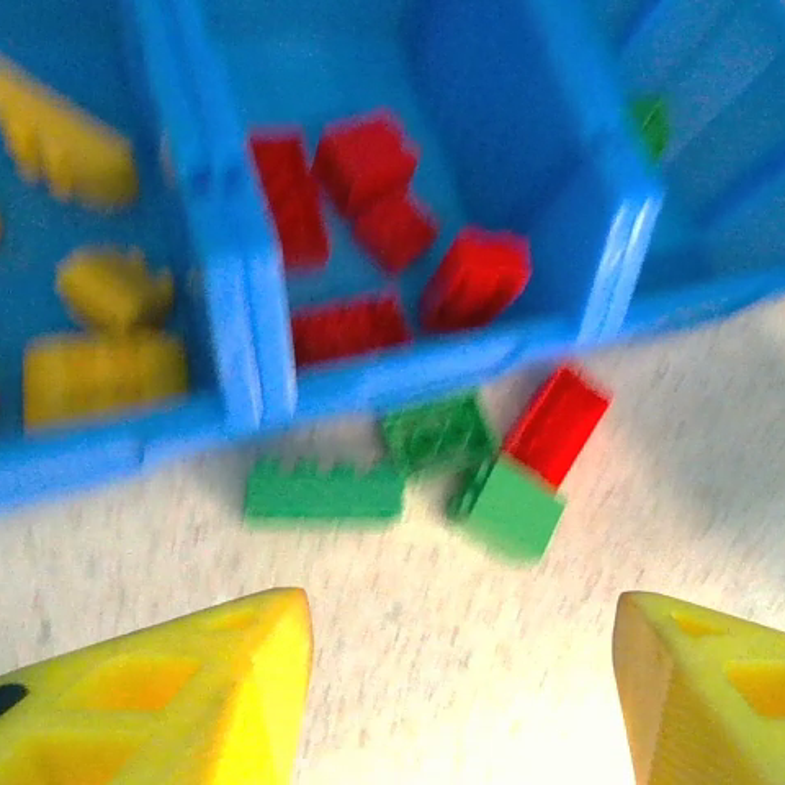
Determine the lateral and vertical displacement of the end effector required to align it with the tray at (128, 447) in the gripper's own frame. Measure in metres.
left: 0.114 m, then down: 0.043 m
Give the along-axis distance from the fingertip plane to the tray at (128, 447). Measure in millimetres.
about 115 mm
